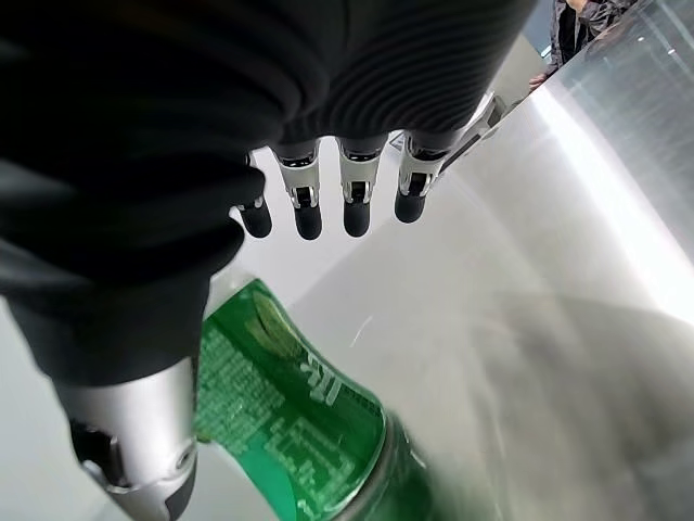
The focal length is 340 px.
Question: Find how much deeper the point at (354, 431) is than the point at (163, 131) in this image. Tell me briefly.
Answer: Around 6.9 centimetres deeper.

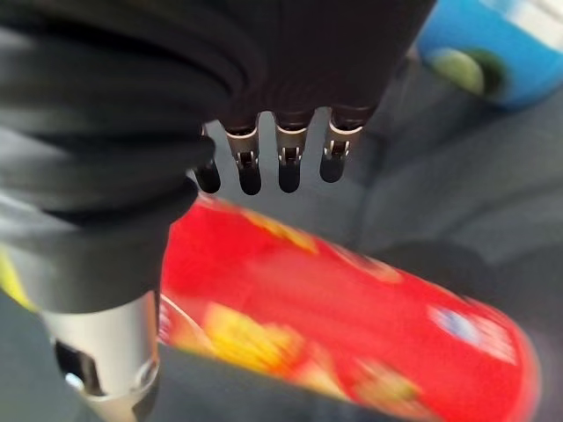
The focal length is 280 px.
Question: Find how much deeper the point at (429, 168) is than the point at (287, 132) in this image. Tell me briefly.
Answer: Around 16.5 centimetres deeper.

